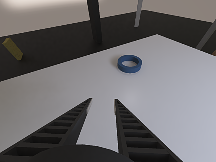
From the look of it, pixel (146, 89) is thirty centimetres from the camera.
Measured from the camera, pixel (71, 44) is two hundred forty-four centimetres away.
The distance between the lens and pixel (173, 75) is thirty-four centimetres.
The segment joining pixel (71, 44) and pixel (12, 45) has a length of one hundred twenty-one centimetres.
Looking through the camera, pixel (76, 65) is about forty-two centimetres away.
The camera sees pixel (12, 45) at a depth of one hundred ninety centimetres.
